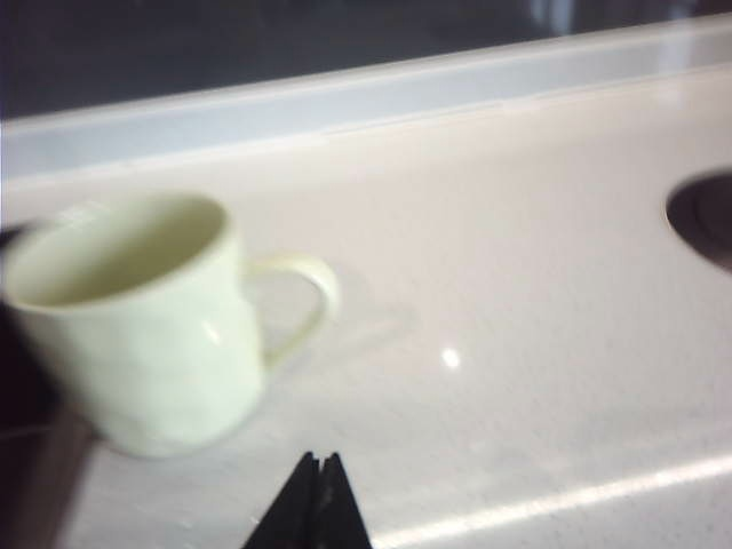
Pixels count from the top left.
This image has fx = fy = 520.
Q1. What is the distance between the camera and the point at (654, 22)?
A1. 55.5 cm

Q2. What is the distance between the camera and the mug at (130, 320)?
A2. 18.7 cm

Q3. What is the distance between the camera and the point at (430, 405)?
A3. 23.5 cm

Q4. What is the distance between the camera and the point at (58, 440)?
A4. 23.6 cm

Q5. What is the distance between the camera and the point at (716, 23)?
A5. 56.0 cm

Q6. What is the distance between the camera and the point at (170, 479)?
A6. 21.5 cm

